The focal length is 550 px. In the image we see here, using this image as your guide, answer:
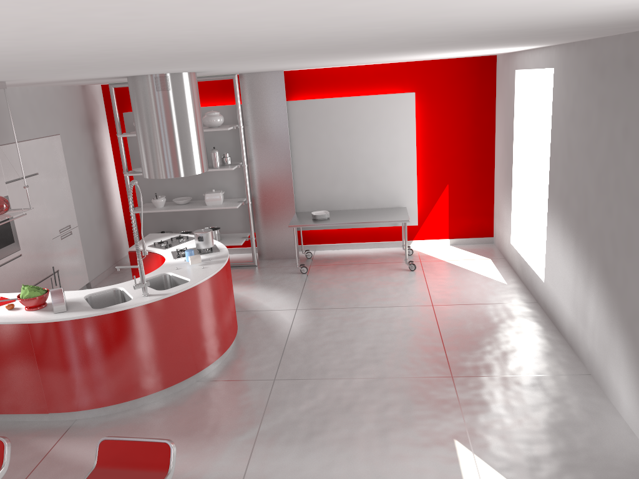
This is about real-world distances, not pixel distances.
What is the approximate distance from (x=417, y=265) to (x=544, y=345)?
251 cm

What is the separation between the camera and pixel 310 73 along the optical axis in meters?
7.59

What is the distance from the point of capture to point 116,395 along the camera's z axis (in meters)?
4.36

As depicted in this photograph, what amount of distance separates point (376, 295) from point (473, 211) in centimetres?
241

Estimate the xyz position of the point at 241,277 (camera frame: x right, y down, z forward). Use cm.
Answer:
(-104, 51, 735)

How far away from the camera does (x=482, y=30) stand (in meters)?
2.39

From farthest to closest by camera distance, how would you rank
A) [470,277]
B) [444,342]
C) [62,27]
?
[470,277]
[444,342]
[62,27]

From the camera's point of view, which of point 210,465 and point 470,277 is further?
point 470,277

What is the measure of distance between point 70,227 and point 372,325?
402cm

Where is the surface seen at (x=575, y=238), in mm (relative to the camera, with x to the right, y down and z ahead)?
(2178, -8, 4704)

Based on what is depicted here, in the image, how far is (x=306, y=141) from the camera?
24.8 ft

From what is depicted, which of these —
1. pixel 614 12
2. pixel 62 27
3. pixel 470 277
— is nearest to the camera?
pixel 62 27

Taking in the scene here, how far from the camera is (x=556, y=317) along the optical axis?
17.4 ft

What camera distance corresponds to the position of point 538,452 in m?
3.63

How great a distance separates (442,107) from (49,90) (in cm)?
499

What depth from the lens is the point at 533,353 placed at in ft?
16.0

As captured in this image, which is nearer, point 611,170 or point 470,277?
point 611,170

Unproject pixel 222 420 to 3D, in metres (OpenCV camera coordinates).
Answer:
(-0.74, 1.39, 4.23)

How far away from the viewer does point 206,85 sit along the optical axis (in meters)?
7.75

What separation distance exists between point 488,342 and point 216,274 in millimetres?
2575

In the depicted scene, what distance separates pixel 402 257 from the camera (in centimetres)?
768

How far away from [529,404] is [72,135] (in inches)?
241

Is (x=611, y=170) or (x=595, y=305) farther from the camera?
(x=595, y=305)
